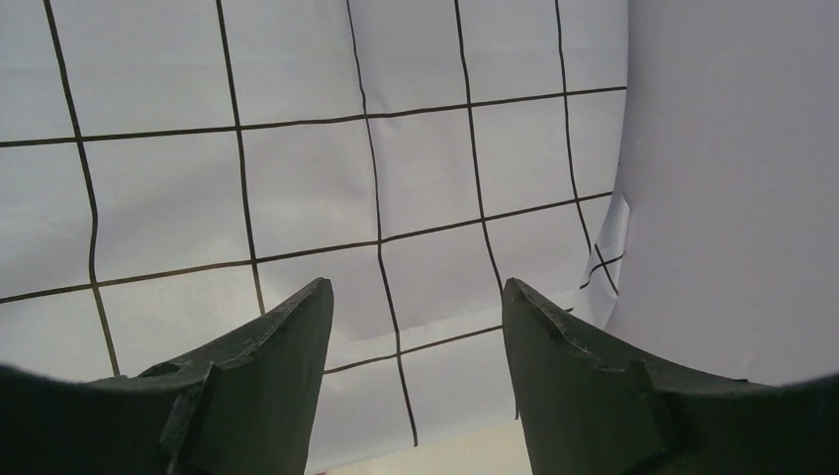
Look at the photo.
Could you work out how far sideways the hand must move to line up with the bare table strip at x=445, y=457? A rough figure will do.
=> Right: 0.02 m.
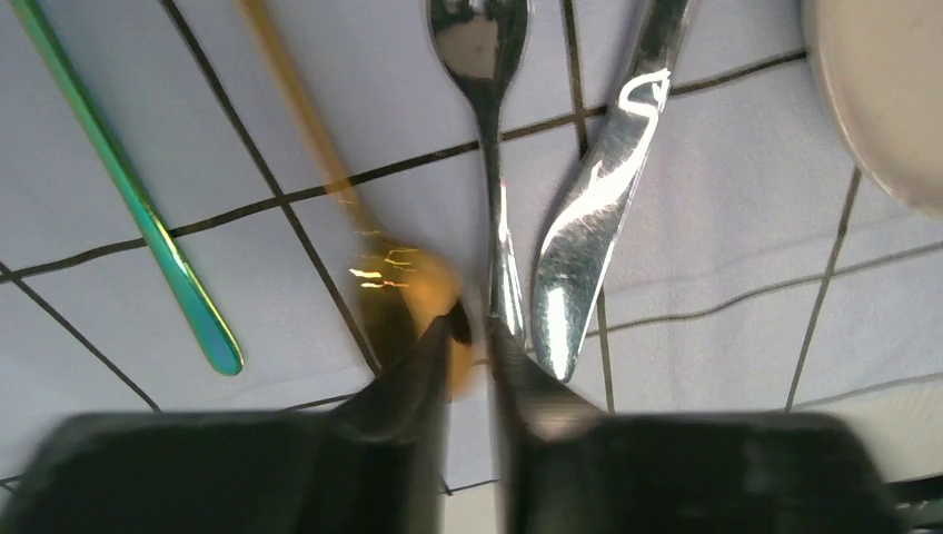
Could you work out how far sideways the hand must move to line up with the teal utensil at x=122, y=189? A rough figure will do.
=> Left: 0.09 m.
